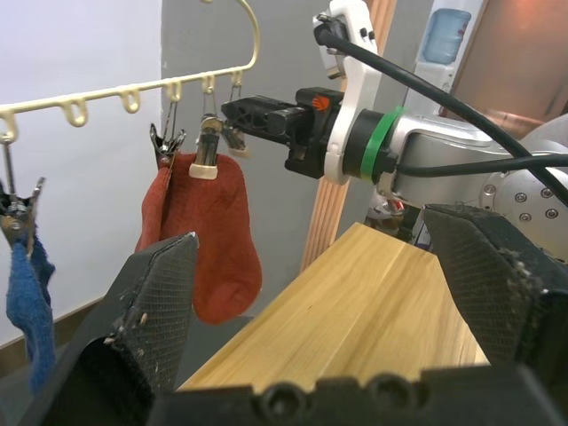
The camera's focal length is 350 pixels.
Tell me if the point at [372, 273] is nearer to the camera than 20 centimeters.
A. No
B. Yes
A
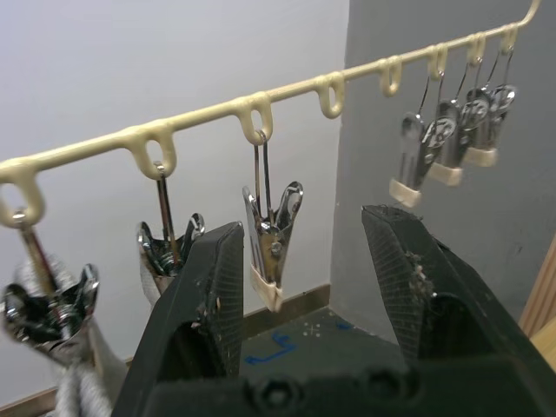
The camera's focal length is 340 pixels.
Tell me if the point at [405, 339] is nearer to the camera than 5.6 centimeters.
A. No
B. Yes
A
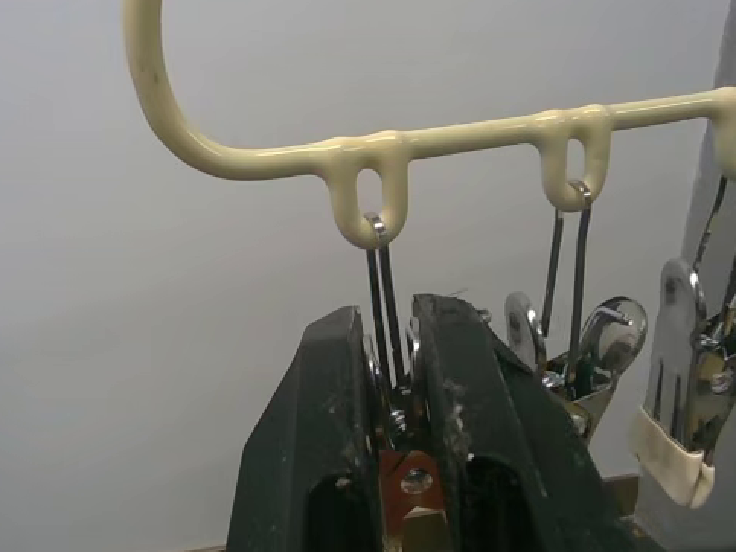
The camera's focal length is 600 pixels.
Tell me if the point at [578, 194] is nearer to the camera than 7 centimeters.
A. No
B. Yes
A
